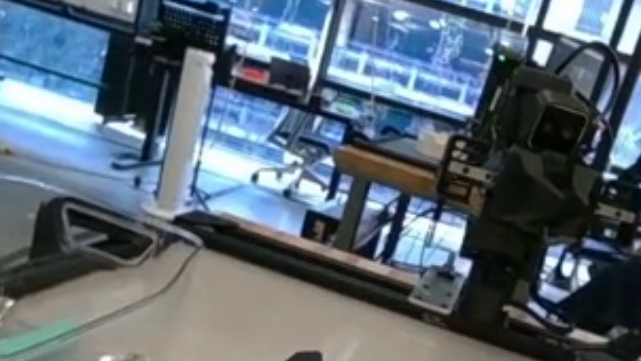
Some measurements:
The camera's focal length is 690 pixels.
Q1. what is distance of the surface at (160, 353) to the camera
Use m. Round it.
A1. 0.53 m

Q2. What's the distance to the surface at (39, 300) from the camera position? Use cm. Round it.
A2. 57 cm

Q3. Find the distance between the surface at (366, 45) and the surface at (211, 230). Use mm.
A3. 4009 mm

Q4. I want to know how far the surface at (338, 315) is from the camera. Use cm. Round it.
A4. 72 cm

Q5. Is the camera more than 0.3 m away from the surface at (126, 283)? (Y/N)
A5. Y

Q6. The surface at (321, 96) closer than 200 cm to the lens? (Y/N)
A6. N

